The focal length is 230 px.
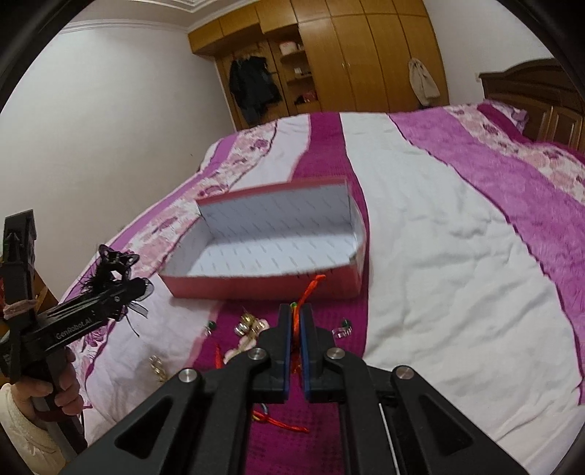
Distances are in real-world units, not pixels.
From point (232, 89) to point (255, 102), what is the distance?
1.534ft

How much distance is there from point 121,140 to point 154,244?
165.9 cm

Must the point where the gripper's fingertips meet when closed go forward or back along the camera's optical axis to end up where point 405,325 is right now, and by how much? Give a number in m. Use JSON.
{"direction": "forward", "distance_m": 0.061}

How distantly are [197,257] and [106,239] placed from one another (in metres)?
1.543

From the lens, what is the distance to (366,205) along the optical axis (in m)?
0.389

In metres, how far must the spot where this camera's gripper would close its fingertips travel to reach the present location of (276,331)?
0.038

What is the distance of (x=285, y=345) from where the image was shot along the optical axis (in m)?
0.083

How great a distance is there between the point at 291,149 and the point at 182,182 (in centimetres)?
163.6

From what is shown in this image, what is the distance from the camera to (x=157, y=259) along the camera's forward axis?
41.9 centimetres

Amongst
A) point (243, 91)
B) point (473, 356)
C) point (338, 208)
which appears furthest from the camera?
point (243, 91)

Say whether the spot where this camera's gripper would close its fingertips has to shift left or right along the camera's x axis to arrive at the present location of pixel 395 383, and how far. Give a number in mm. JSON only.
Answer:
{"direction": "right", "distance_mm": 31}

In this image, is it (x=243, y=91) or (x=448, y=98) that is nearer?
(x=448, y=98)

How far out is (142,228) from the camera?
0.616 metres

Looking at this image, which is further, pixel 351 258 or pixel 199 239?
pixel 199 239

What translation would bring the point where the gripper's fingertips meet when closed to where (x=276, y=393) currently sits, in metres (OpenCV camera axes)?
(-0.006, 0.008, -0.068)

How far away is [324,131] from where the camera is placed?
1045 millimetres

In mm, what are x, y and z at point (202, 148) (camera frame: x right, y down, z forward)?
(-1081, -1259, 2325)

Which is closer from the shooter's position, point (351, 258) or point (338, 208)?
point (351, 258)

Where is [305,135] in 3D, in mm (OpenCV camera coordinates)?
(70, -619, 1059)

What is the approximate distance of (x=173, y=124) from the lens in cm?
183.7

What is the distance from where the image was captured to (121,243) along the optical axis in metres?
0.571

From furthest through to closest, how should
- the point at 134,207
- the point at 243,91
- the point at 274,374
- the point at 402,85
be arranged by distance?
the point at 243,91, the point at 402,85, the point at 134,207, the point at 274,374

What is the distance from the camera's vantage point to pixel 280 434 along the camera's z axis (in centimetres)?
13.8

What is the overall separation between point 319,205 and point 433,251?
0.186 m

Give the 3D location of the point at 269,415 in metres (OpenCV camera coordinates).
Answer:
(-0.020, 0.137, 0.153)

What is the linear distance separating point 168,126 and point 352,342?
2497 millimetres

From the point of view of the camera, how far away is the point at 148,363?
0.713ft
